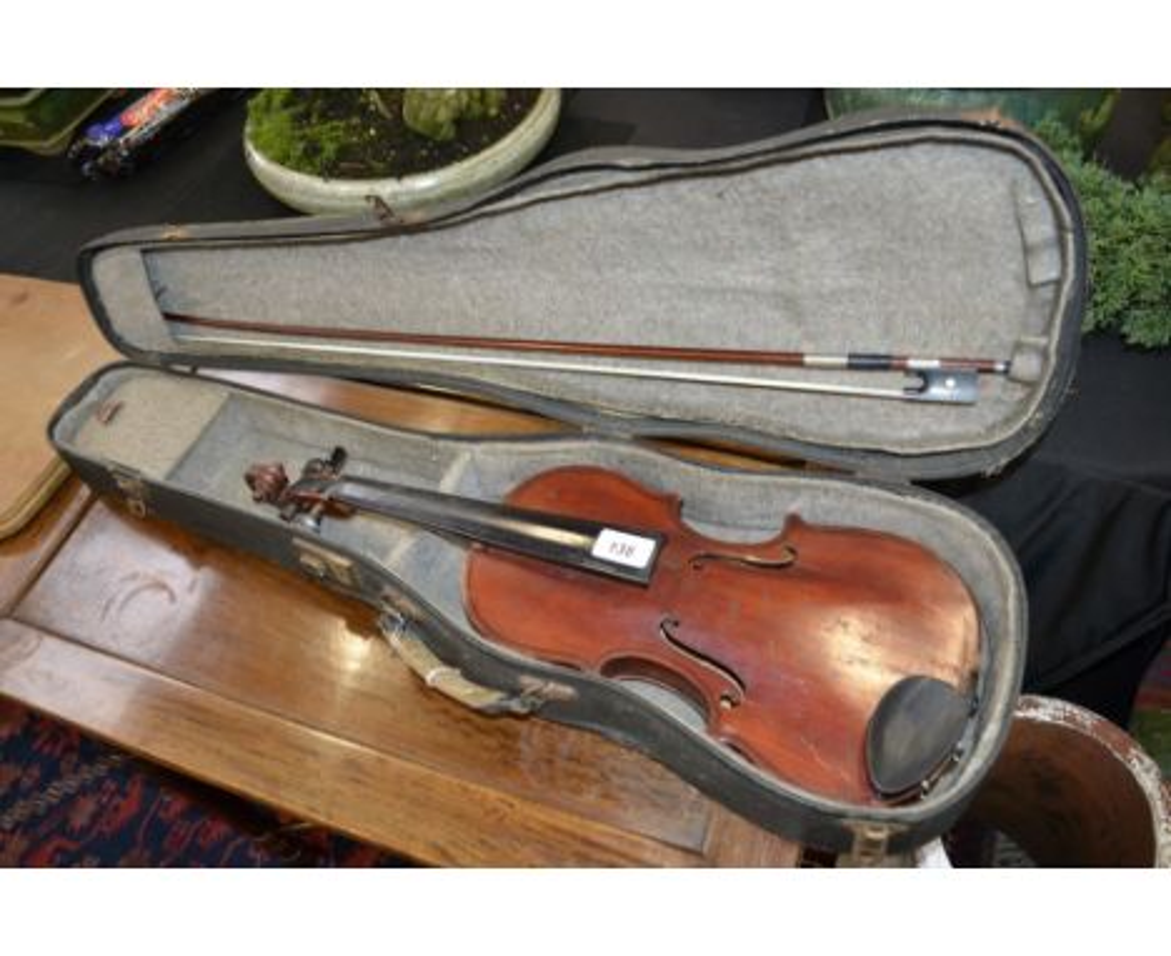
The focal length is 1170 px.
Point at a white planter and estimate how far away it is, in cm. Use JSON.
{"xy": [419, 183], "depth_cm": 125.3}
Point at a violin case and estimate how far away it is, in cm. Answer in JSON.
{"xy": [621, 279], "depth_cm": 96.5}
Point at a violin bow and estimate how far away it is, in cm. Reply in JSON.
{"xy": [917, 366], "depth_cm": 91.0}
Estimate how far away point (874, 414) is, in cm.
95.4
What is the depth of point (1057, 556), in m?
1.033
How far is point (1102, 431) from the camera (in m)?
0.971
